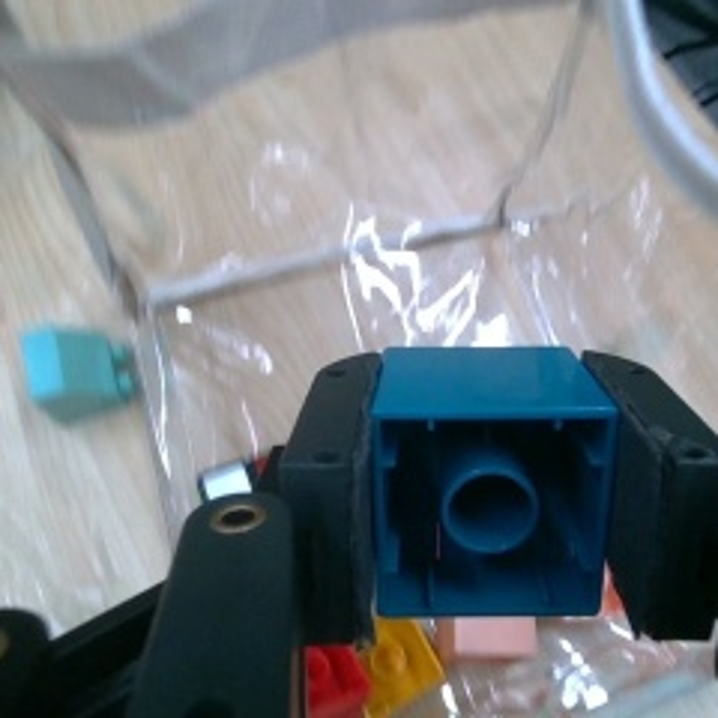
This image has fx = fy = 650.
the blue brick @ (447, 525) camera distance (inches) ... 3
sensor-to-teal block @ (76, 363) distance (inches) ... 10
